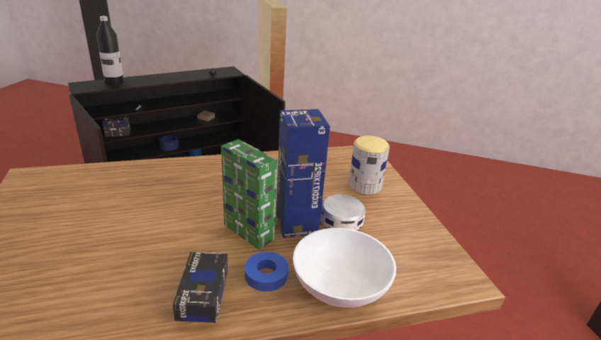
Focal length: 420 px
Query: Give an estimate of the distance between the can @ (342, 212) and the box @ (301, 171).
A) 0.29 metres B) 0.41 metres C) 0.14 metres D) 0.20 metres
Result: C)
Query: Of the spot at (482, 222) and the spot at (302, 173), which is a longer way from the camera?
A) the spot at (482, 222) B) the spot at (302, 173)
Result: A)
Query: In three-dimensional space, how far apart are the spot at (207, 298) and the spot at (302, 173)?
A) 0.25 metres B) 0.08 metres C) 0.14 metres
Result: A)
